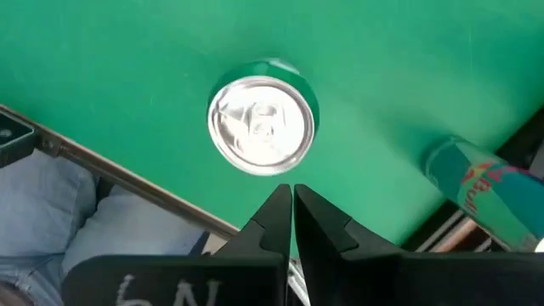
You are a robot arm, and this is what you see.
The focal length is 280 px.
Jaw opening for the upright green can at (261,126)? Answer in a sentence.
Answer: It's about 6 centimeters across.
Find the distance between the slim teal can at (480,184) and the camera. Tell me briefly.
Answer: Looks like 20 centimeters.
